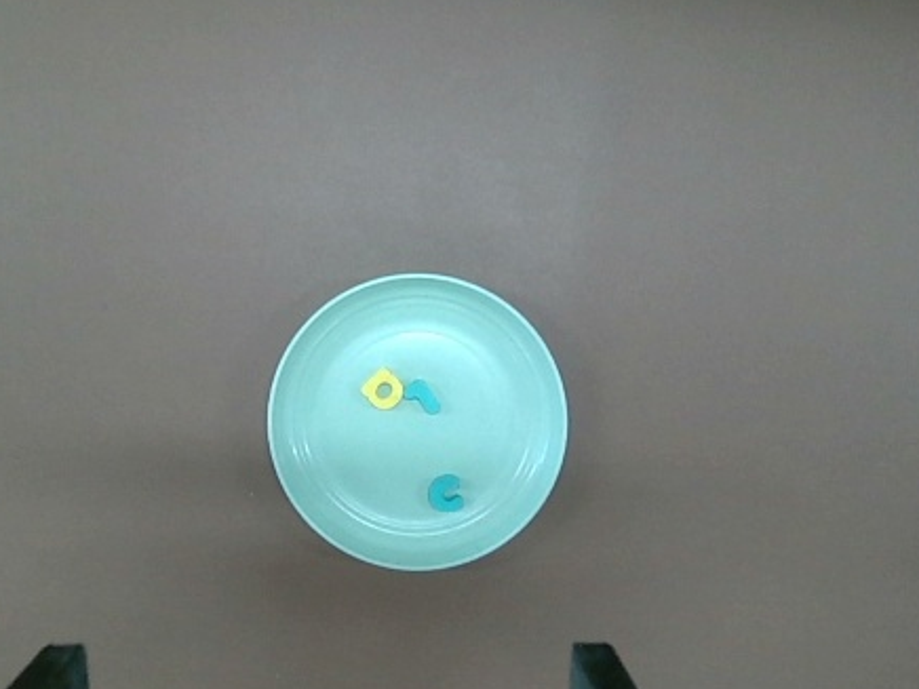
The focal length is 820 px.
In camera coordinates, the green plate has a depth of 56.0 centimetres.
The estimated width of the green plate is 19.6 centimetres.
